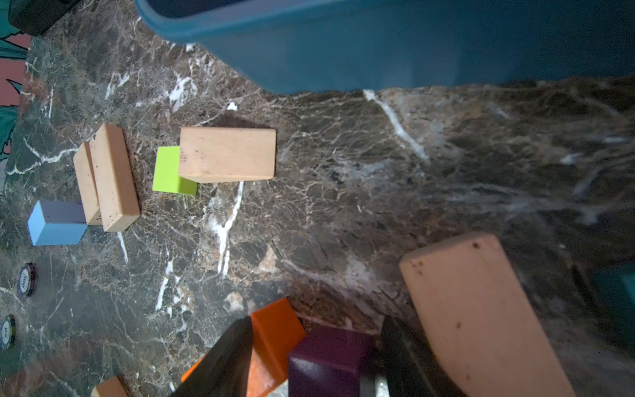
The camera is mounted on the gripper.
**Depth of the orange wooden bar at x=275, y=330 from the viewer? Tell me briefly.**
Maybe 10.1 centimetres.

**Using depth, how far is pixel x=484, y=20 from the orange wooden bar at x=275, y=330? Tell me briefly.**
approx 12.3 centimetres

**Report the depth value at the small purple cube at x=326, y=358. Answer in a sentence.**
I'd estimate 8.4 centimetres.

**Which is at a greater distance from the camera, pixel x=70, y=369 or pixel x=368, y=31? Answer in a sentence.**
That would be pixel x=70, y=369.

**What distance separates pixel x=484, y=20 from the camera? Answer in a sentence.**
That's 5.8 centimetres.

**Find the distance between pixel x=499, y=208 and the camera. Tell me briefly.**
Roughly 8.9 centimetres from the viewpoint.

